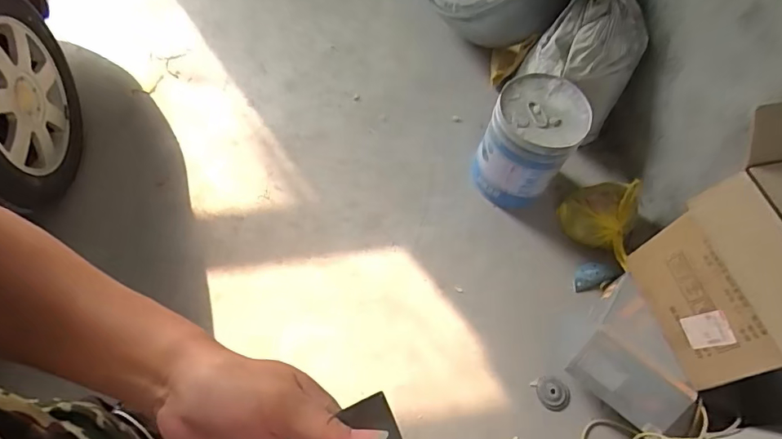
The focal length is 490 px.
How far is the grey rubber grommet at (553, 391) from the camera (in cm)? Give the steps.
Edges: (552, 376), (552, 411)
True span ≈ 9.5 cm
Span in pixels = 411 − 376 = 35 px
Depth = focal length × true span / span in pixels = 490 × 9.5 / 35 = 133.0 cm
